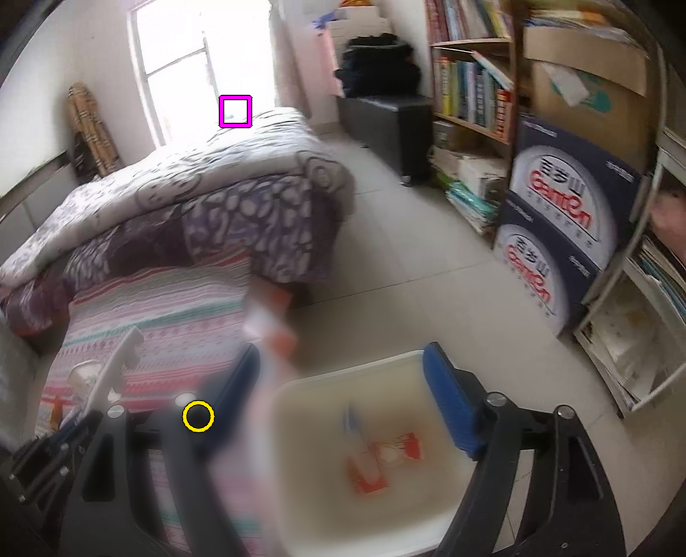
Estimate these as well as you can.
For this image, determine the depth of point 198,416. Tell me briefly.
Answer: Point 198,416 lies at roughly 6.6 centimeters from the camera.
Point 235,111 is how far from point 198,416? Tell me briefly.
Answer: Point 198,416 and point 235,111 sit about 268.8 centimeters from each other.
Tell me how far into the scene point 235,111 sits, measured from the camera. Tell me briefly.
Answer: Point 235,111 is at a depth of 197.1 centimeters.
